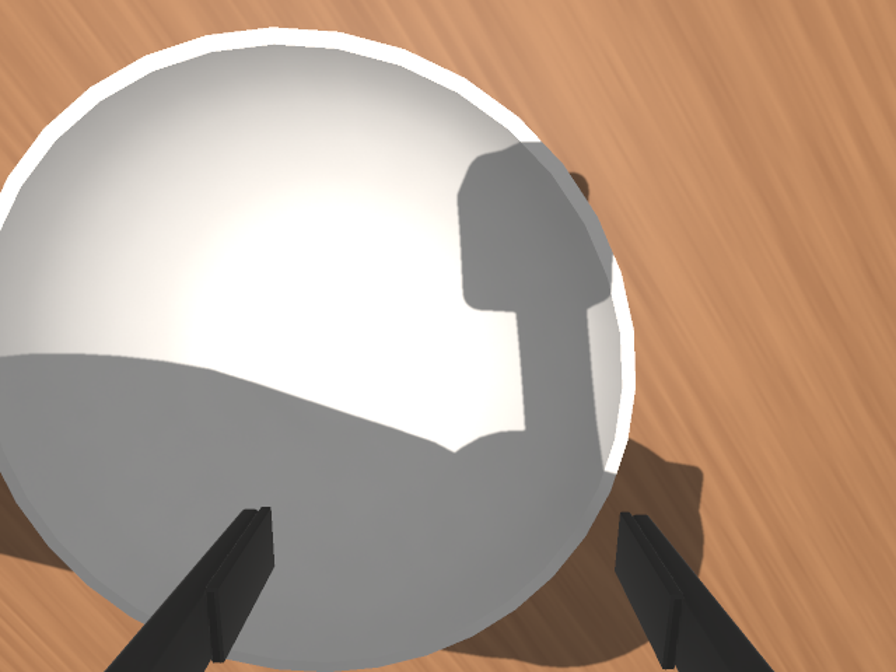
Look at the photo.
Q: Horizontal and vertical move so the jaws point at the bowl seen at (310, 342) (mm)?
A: Left by 41mm, up by 37mm
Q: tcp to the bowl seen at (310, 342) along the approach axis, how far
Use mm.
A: 44mm
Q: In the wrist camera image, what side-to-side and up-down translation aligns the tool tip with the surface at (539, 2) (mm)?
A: Right by 26mm, up by 131mm
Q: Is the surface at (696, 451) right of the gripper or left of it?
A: Right
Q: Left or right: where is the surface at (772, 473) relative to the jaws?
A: Right
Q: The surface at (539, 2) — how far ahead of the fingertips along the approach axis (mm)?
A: 48mm
